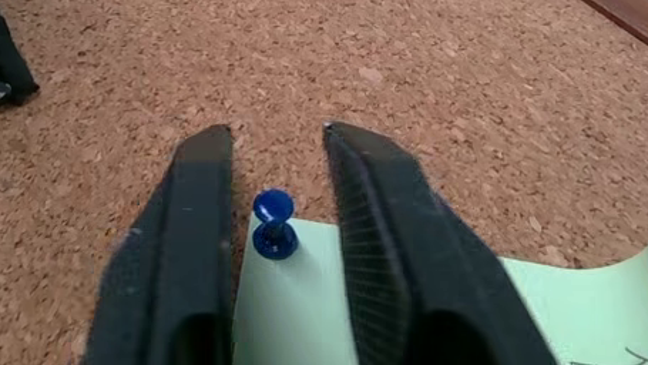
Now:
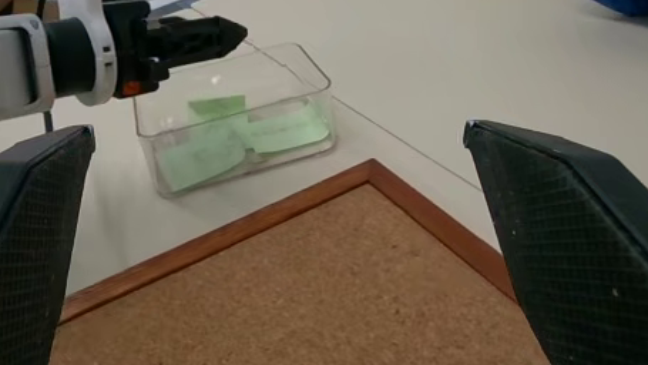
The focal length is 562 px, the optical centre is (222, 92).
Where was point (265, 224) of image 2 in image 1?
out of view
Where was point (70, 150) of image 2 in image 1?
on the gripper
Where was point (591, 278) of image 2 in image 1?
on the gripper
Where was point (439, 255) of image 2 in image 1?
out of view
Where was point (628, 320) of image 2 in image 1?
on the gripper
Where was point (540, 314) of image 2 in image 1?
on the gripper
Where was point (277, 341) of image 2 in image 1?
out of view
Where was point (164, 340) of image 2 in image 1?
out of view
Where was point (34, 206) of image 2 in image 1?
on the gripper
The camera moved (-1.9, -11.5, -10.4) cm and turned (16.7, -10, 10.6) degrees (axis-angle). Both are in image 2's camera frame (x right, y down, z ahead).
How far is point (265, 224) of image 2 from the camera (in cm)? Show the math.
In image 1: out of view, so can't triangulate
Estimated depth ≈ 35.6 cm
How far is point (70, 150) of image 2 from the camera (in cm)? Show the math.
In image 1: it moves with the camera, so can't triangulate
Estimated depth ≈ 8.9 cm
